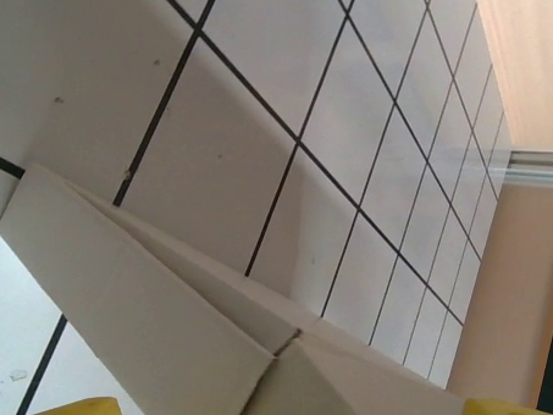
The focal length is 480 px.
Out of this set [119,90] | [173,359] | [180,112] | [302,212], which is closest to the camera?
[173,359]

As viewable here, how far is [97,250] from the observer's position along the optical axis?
0.453 ft

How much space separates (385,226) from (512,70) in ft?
1.092

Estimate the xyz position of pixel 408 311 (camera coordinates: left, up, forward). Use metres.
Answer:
(-0.139, -0.110, 0.501)

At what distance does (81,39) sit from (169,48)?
1.70 inches

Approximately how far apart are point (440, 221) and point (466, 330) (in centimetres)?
25.6

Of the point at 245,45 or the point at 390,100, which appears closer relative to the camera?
the point at 245,45

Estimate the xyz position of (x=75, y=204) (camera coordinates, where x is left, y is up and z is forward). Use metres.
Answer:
(0.062, 0.001, 0.150)

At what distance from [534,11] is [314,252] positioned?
0.390 meters

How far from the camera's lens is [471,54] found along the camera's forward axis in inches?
21.60

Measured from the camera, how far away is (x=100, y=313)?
13.0cm

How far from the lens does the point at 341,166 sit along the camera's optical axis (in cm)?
35.6

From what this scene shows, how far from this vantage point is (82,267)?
140 mm

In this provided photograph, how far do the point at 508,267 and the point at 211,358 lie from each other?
718 millimetres

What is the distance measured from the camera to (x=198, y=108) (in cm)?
24.2

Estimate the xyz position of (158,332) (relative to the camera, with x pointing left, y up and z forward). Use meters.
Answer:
(0.029, -0.031, 0.117)

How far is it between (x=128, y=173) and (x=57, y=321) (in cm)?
6.9

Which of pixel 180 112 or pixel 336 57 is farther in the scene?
pixel 336 57

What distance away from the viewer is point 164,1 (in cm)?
22.0

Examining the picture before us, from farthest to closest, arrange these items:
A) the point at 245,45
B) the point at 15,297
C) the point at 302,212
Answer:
the point at 302,212 > the point at 245,45 > the point at 15,297

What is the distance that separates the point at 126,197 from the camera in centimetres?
21.4

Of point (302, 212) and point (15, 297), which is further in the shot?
point (302, 212)

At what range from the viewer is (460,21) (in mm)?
511
